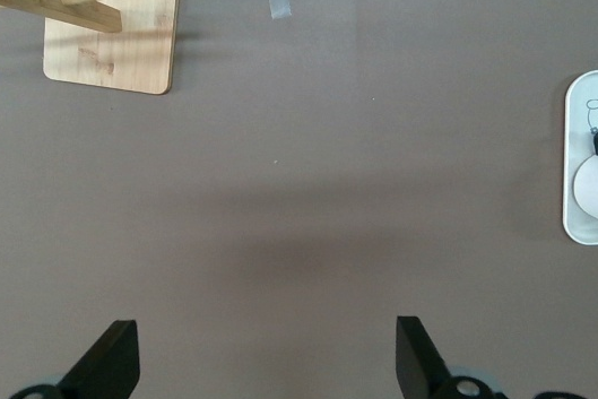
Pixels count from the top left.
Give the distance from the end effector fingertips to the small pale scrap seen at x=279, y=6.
around 44.7 centimeters
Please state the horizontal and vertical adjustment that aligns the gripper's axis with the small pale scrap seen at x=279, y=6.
left by 1.2 centimeters; up by 22.0 centimeters
